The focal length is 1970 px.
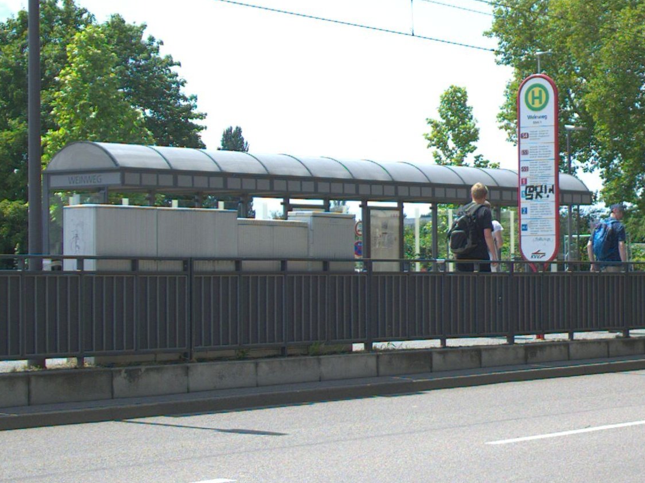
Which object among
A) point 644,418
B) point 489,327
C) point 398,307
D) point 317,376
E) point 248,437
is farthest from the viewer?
point 489,327

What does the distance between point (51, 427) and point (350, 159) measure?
23.9 m

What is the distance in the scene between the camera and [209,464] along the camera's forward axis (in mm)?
13099

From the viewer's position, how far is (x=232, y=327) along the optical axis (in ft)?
60.1

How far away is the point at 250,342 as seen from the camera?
18.5 metres

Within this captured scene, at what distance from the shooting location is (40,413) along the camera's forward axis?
15536mm

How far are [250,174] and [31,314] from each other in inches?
783

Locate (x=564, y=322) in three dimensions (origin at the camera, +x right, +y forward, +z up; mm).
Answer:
(2849, 23214, -945)

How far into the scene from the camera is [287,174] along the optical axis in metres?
36.9

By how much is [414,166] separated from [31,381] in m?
25.1

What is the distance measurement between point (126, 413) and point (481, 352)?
20.7ft

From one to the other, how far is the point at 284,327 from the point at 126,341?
218cm

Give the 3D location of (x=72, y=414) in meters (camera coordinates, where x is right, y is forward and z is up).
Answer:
(-1.98, 15.73, -1.36)

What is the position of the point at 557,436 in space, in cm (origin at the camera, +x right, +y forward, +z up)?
(182, 1530, -151)

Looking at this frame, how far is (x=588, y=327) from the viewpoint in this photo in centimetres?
2365

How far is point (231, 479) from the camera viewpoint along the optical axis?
1234 cm

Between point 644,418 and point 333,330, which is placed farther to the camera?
point 333,330

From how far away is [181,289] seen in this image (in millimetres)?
17777

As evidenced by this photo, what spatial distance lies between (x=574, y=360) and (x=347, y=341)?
4.14 metres

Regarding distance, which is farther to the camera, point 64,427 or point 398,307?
point 398,307

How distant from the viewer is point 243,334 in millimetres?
18438

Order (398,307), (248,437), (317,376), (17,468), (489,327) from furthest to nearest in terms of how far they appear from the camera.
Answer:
(489,327), (398,307), (317,376), (248,437), (17,468)

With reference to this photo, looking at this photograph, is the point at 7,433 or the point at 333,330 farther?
the point at 333,330
